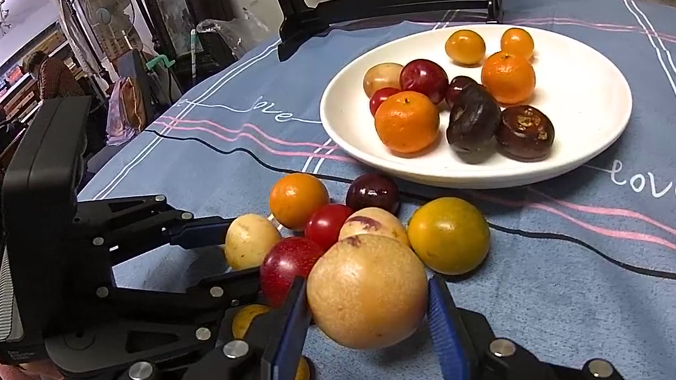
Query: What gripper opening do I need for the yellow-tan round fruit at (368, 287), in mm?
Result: 41
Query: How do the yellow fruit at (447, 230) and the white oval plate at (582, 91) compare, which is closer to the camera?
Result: yellow fruit
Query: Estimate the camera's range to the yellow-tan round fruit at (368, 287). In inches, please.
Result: 4.1
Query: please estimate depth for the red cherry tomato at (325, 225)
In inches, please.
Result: 7.4
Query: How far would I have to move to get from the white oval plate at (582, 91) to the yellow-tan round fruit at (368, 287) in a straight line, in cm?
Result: 25.5
